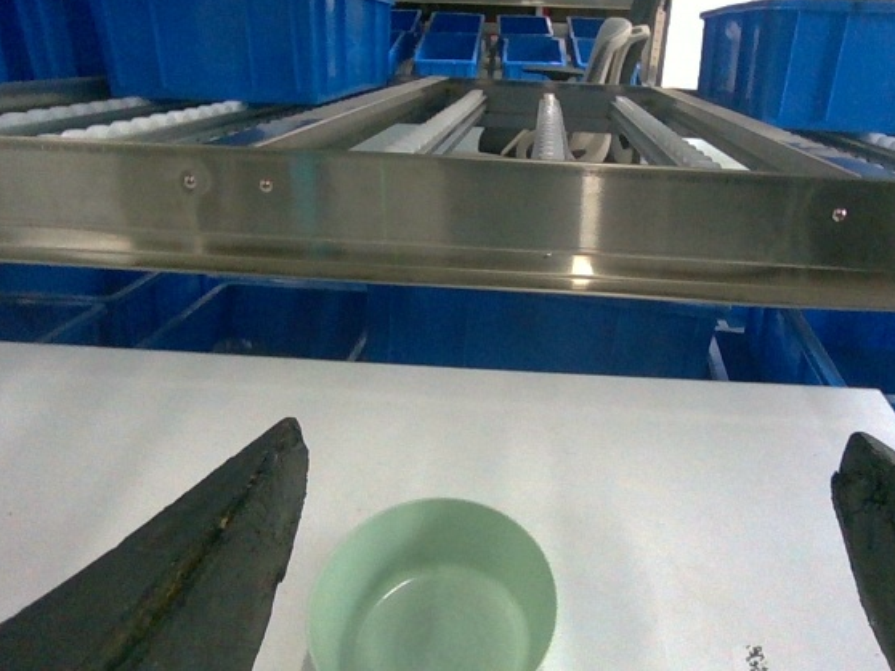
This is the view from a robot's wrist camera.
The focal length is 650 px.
Operator: Which side would I find the green bowl at (435,588) on relative to my fingers, left or right?
A. right B. left
Robot: B
